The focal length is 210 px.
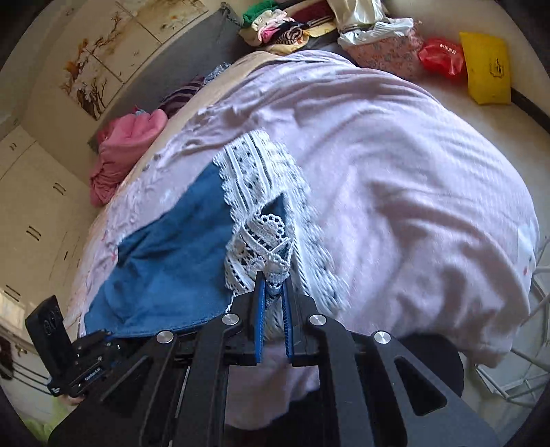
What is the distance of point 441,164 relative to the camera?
0.399ft

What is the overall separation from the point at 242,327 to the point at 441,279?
113 millimetres

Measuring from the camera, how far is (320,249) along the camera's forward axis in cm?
14.5

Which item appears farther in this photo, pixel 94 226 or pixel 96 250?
pixel 94 226

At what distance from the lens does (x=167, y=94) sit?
1612 mm

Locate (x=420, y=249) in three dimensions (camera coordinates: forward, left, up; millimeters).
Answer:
(108, -92, -15)

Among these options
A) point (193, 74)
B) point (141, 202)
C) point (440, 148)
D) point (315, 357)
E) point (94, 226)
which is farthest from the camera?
point (193, 74)

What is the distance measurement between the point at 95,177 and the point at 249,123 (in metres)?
1.836

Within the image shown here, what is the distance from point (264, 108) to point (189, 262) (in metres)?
0.248

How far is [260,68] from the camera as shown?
0.528 metres

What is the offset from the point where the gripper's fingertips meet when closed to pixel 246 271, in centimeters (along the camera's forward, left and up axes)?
(2.1, 2.0, 0.4)

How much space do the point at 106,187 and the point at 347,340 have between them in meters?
1.946

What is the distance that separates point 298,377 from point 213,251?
137 millimetres

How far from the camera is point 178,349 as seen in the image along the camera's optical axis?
0.203ft

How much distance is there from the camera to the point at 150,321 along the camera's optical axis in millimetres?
192

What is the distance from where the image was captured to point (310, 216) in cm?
16.5

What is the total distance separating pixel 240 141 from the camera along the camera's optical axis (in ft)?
0.753

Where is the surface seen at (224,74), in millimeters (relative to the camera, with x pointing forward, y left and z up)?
(1178, 341, 1066)

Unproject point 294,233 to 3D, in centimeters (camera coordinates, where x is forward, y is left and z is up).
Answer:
(14.7, -1.5, -0.5)

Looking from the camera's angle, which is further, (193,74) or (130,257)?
(193,74)

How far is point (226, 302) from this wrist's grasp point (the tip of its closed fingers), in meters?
0.053

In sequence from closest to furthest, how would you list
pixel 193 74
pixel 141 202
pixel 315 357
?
pixel 315 357, pixel 141 202, pixel 193 74

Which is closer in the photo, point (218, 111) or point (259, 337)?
point (259, 337)

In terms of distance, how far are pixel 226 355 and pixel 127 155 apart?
1552mm

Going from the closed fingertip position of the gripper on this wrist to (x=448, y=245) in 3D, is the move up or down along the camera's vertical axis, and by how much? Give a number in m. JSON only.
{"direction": "up", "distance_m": 0.025}

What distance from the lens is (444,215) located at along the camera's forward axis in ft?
0.339

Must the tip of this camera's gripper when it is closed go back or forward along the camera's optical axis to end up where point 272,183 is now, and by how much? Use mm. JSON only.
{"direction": "forward", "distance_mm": 60}
